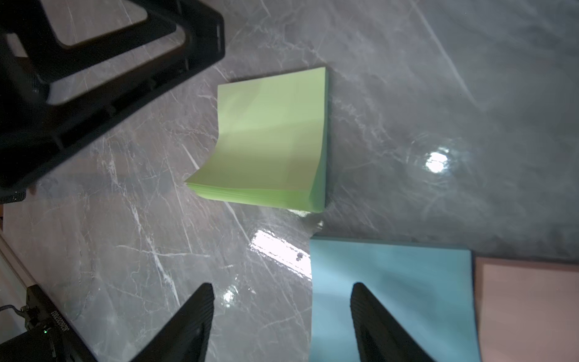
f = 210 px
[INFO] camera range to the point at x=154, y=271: 20 cm.
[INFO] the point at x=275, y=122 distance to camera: 13 cm.
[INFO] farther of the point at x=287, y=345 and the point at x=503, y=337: The point at x=287, y=345.
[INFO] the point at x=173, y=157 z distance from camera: 18 cm.
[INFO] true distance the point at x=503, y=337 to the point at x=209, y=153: 19 cm.
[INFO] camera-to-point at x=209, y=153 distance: 16 cm.
